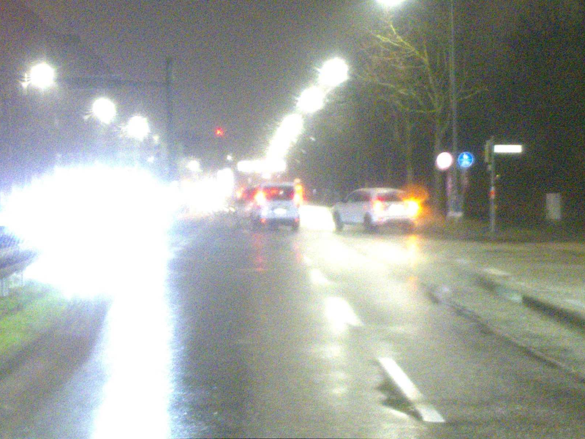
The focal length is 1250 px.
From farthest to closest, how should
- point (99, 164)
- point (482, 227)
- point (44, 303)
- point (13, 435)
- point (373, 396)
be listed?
point (482, 227), point (99, 164), point (44, 303), point (373, 396), point (13, 435)

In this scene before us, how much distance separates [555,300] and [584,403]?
8196 mm

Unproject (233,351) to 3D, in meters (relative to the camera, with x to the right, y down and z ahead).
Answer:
(-0.56, 1.26, 12.01)

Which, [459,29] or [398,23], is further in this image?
[398,23]

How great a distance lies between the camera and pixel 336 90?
252 feet

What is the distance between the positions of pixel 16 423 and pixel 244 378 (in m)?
2.48

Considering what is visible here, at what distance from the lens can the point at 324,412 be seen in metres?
8.94

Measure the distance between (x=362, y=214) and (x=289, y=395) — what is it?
36942mm

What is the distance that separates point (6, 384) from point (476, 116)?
44.4 meters

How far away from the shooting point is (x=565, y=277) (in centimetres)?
2162

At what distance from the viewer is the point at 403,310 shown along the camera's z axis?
1633 cm

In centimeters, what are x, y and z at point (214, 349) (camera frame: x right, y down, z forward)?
(-75, 126, 1213)

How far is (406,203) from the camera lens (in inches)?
1755

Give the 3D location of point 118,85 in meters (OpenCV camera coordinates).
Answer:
(-6.33, -4.84, 45.45)

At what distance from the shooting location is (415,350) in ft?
40.6

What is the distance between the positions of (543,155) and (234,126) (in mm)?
11831

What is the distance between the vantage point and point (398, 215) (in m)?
44.4

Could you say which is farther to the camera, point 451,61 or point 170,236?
point 451,61

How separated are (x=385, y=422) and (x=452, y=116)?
148ft

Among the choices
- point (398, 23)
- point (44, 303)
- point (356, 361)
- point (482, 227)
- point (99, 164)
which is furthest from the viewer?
point (398, 23)

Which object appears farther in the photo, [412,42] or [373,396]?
[412,42]

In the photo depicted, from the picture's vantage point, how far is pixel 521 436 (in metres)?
8.07

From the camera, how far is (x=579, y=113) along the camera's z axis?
75.4 meters
